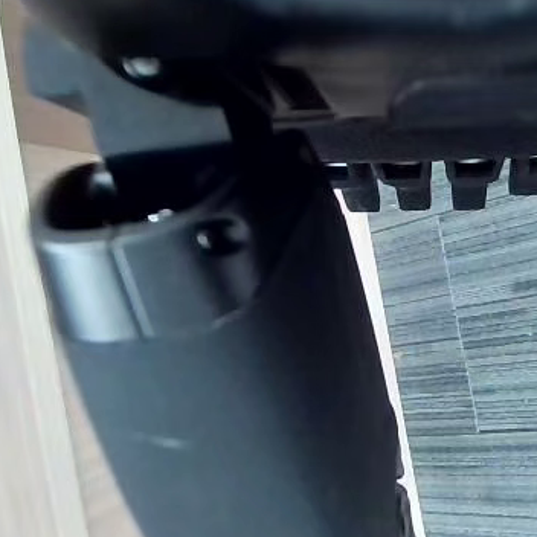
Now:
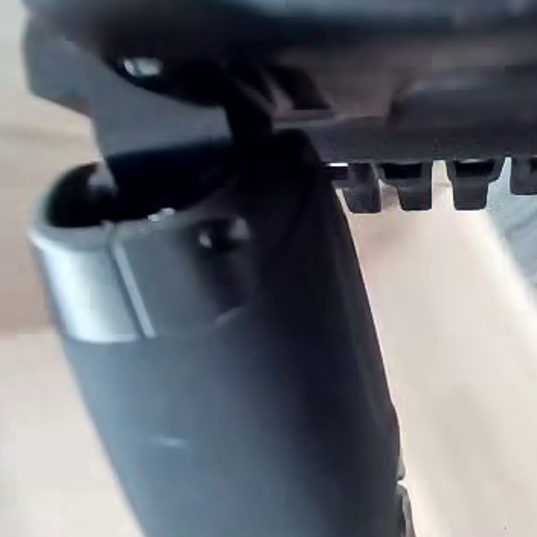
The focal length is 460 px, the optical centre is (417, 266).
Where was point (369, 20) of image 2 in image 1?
on the gripper
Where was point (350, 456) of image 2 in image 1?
on the gripper
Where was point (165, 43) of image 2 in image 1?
on the gripper
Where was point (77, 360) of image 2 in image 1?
on the gripper
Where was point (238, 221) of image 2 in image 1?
on the gripper
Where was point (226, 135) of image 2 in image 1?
on the gripper
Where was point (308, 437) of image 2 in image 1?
on the gripper
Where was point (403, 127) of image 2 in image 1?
on the gripper
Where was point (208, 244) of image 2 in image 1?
on the gripper
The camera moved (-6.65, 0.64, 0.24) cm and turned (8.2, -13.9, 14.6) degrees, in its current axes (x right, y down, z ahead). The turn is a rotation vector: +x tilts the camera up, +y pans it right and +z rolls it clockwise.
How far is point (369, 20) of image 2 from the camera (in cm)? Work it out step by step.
Match in image 1: it moves with the camera, so can't triangulate
Depth by eye: about 4.4 cm
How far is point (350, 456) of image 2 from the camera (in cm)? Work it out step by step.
Match in image 1: it moves with the camera, so can't triangulate
Depth by eye: about 6.4 cm
